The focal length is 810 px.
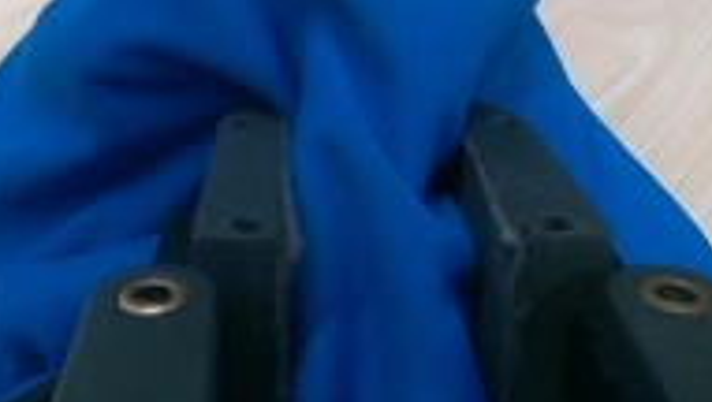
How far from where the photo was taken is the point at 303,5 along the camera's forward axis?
0.10 metres

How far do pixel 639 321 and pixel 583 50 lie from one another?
0.23m

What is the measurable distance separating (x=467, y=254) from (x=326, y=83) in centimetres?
2.5

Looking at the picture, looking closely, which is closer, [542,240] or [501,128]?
[542,240]

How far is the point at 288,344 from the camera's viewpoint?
0.08 metres

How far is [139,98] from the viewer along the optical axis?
0.358 ft

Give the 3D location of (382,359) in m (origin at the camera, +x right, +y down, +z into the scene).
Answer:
(0.002, 0.016, 0.083)

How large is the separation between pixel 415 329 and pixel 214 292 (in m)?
0.02

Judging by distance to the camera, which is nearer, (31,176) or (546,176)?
(546,176)

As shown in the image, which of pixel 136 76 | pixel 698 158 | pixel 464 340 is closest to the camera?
pixel 464 340

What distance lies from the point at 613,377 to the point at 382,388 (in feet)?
0.07

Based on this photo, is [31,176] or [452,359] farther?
[31,176]

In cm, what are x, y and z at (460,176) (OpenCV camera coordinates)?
(1.2, -0.3, 9.6)

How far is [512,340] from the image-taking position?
8.0 cm

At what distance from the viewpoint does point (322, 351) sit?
0.08 meters

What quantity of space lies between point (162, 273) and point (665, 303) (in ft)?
0.14

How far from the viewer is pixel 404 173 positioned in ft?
0.30

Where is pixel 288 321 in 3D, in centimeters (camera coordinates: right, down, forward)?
(-0.7, 1.2, 8.2)

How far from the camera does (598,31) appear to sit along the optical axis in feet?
0.93

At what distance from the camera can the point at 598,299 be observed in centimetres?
7.5

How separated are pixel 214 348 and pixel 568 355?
3.5 cm

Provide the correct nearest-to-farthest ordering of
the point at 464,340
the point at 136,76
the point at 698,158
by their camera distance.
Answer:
the point at 464,340
the point at 136,76
the point at 698,158

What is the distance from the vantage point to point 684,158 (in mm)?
257
